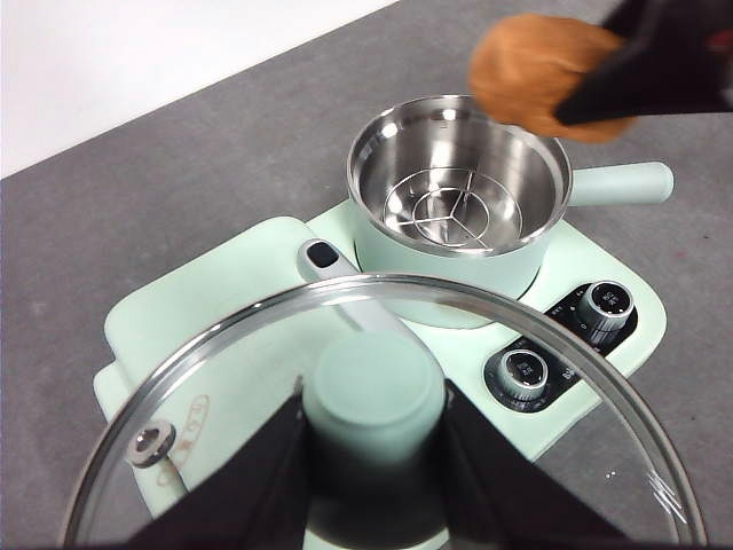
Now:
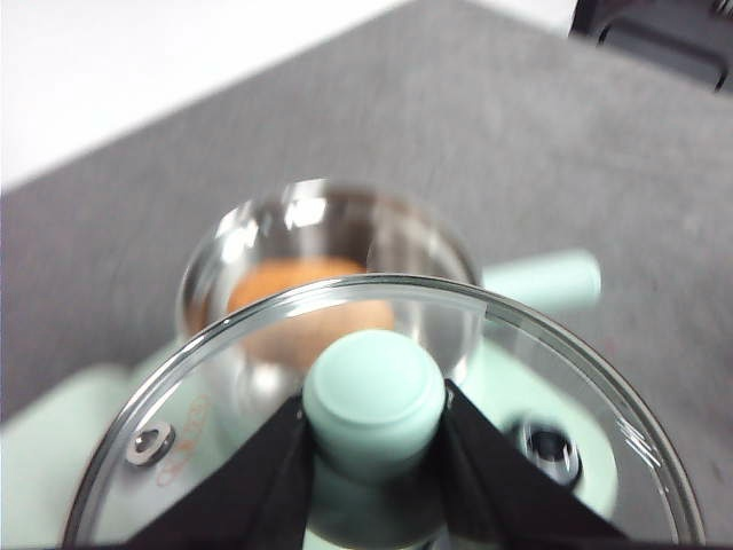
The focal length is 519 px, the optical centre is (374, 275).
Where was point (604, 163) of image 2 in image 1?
hidden
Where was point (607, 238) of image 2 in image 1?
[697, 168]
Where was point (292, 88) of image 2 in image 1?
[419, 21]
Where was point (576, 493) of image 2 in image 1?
[627, 342]
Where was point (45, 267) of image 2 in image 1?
[225, 159]
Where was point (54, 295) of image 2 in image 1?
[233, 179]
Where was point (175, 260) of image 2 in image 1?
[321, 161]
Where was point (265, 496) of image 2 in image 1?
on the gripper
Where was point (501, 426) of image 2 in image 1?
[573, 293]
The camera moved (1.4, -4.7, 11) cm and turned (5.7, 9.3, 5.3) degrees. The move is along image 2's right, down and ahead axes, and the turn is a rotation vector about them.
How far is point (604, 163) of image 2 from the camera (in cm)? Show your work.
Match in image 1: hidden, so can't triangulate
Depth ≈ 58.3 cm
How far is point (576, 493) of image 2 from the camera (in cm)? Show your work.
Match in image 1: (627, 342)
Lens distortion: small
Corrected for the turn = (627, 342) rotated by (-5.7, -9.3, -5.3) degrees = (540, 370)
Shift in y = 370 - 493 = -123 px
Pixels from centre = 370 - 275 = 95 px
Depth = (focal length · move down - pixels from centre · move ahead) / shift = (519 · (-4.7) - 95 · 11) / (-123) = (-2439.3 - 1045) / (-123) = -3484.3 / (-123) = 28.3 cm
